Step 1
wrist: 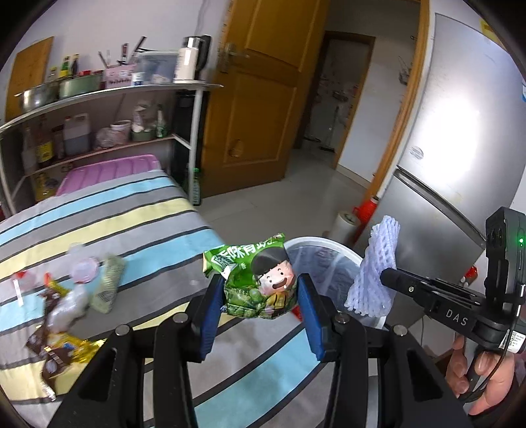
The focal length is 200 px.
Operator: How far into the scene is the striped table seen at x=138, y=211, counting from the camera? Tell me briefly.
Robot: 0.311 metres or so.
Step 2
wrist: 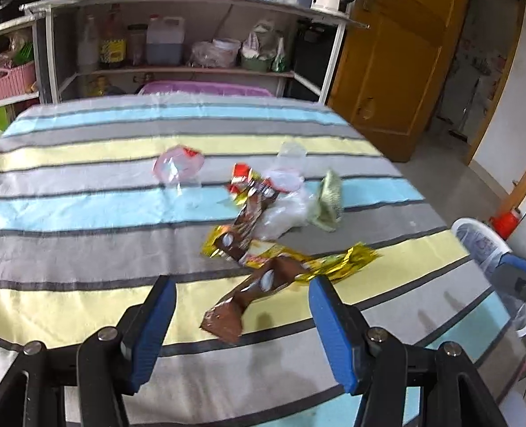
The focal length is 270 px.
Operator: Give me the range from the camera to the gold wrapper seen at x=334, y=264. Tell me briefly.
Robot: Estimated at 0.194 metres.
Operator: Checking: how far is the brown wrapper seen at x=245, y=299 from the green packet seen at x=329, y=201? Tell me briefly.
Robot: About 0.142 metres apart.
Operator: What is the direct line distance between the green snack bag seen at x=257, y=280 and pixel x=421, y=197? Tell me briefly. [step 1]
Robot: ~0.726 metres
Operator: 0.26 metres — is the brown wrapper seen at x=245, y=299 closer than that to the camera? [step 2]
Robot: Yes.
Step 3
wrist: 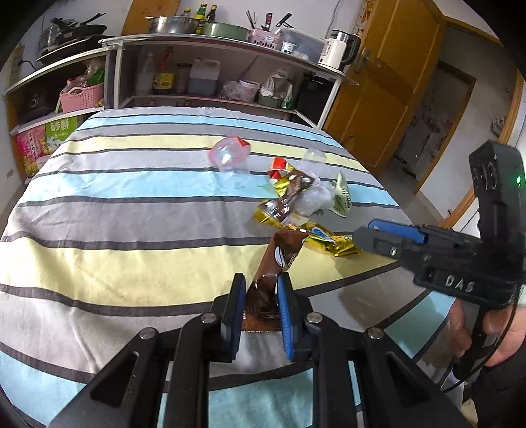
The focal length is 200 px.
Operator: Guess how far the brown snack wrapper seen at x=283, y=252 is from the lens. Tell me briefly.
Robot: Approximately 0.129 metres.
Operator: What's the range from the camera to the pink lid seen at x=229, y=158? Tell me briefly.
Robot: 0.198 metres, roughly.
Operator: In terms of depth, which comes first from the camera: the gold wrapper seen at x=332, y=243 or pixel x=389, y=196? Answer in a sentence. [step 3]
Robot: It's the gold wrapper seen at x=332, y=243.
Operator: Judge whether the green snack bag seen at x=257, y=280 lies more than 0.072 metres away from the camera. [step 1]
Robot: Yes.
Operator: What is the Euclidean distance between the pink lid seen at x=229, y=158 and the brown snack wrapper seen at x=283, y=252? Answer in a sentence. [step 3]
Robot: It's about 0.120 metres.
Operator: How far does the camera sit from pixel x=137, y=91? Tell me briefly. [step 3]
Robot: 0.741 metres or so.
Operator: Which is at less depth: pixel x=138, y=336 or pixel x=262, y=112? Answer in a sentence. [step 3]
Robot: That's pixel x=138, y=336.
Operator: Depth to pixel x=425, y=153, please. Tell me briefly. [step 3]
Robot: Depth: 2.605 metres.
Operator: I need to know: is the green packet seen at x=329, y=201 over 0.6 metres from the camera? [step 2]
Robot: No.
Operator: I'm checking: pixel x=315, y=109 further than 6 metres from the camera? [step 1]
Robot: No.
